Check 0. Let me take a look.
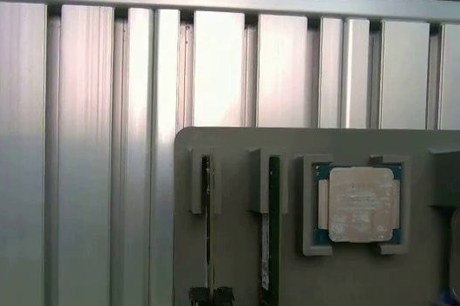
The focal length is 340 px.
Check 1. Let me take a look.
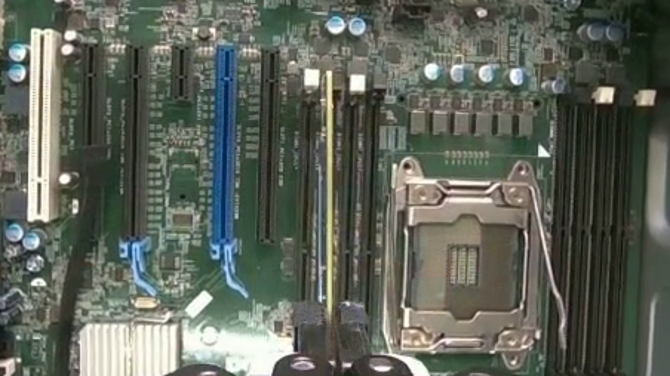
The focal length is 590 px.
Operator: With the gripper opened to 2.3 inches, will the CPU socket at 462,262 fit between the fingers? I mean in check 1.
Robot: no
